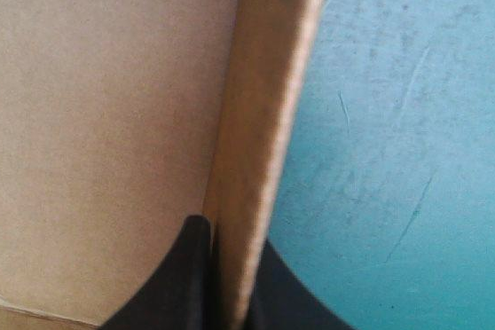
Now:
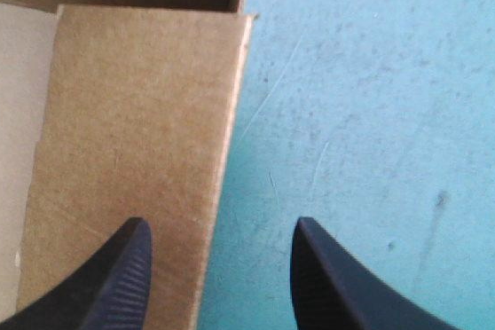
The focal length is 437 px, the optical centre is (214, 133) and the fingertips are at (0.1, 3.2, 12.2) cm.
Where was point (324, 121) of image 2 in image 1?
[424, 18]
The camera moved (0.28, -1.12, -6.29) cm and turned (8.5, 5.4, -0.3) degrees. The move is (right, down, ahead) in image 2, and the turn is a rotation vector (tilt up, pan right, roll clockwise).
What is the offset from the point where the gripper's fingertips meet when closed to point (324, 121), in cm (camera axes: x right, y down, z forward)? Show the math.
Same point in image 1: (424, 18)
Lens distortion: small
Without the rotation = (424, 18) rotated by (-8.5, -5.4, 0.3) degrees = (371, 89)
Shift in x = 371 − 324 = 47 px
Pixels from centre = 371 − 214 = 157 px
Depth = (focal length × move right − pixels from centre × move ahead) ÷ shift = (437 × 0.28 − 157 × (-6.29)) ÷ 47 = (122.36 − (-987.53)) ÷ 47 = 1109.89 ÷ 47 = 23.6 cm
Right of the camera = (x − centre x) × depth ÷ focal length = (324 − 214) × 23.6 ÷ 437 = 5.9 cm
Down from the camera = (y − centre y) × depth ÷ focal length = (121 − 133) × 23.6 ÷ 437 = -0.6 cm
From the fingertips = (right, down, depth) − fingertips = (5.9, -0.6, 23.6) − (0.1, 3.2, 12.2) = (5.8, -3.8, 11.4) cm
Between the fingers? no
